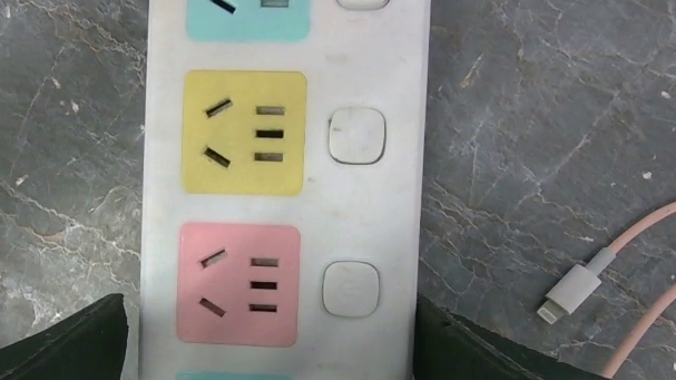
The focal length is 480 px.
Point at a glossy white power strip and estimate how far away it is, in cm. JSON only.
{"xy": [360, 55], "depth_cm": 12.7}
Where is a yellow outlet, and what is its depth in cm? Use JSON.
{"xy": [244, 105], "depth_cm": 12.8}
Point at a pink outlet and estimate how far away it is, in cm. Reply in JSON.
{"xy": [238, 264], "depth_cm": 13.0}
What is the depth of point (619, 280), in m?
0.16
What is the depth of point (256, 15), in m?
0.13
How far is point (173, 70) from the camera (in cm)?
12.9
